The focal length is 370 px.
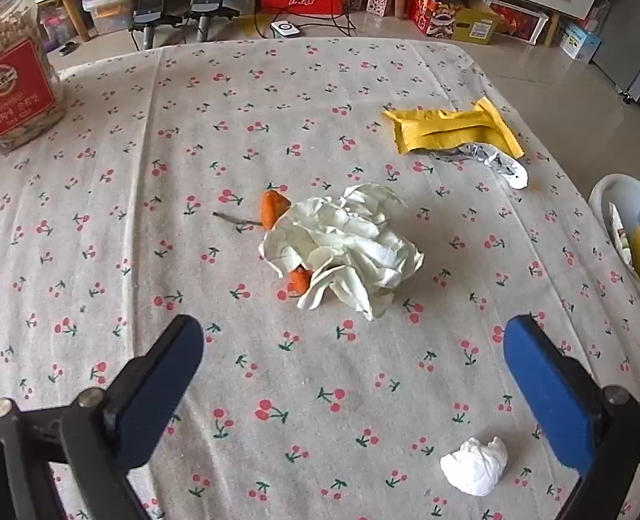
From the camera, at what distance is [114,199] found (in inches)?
9.48

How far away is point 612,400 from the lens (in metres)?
0.060

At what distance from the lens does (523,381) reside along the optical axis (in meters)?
0.092

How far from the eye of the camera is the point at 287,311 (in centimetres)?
22.4

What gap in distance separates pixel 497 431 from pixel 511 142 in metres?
0.257

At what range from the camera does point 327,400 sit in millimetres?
199

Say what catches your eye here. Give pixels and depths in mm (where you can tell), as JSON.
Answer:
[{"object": "crumpled pale paper", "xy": [343, 247], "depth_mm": 198}, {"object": "yellow wrapper", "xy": [451, 128], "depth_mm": 290}, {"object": "red label", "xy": [6, 75]}, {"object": "small white tissue wad", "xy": [474, 465], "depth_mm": 166}, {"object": "cherry-print tablecloth", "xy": [70, 287], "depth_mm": 207}]

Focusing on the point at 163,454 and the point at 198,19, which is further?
the point at 198,19

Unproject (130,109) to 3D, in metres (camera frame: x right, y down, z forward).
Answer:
(-0.180, -0.133, 0.286)

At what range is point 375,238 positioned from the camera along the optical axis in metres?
0.207

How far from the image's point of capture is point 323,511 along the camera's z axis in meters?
0.167

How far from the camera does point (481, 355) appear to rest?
217 millimetres

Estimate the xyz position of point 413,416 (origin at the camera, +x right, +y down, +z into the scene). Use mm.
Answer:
(53, 94, 197)

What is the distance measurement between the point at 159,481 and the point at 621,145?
4.759 ft

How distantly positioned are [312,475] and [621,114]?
5.366 ft

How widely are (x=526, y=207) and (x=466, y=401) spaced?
7.02 inches

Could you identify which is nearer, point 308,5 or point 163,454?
point 163,454

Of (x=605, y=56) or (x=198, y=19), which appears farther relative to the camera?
(x=605, y=56)
